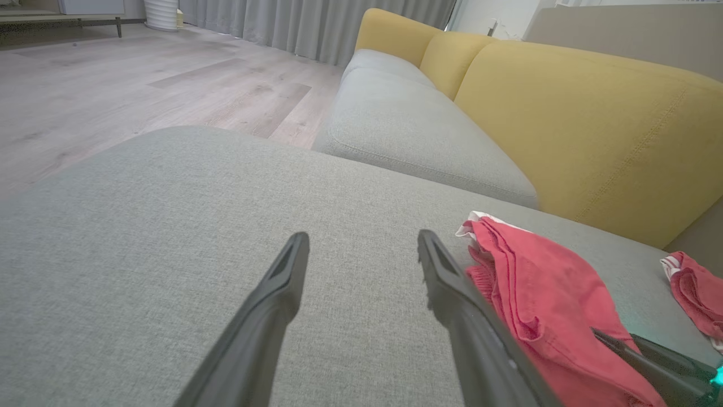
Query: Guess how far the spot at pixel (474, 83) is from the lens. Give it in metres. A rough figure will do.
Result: 1.31 metres.
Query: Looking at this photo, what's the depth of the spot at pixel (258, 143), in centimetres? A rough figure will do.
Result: 41 centimetres.
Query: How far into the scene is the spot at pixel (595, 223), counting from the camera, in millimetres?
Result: 623 millimetres.
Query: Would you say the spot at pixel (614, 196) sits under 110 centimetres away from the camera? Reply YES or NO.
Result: YES.
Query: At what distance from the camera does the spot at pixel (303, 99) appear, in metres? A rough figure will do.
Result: 1.91 metres.
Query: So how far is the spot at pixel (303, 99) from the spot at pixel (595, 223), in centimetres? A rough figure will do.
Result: 180 centimetres.
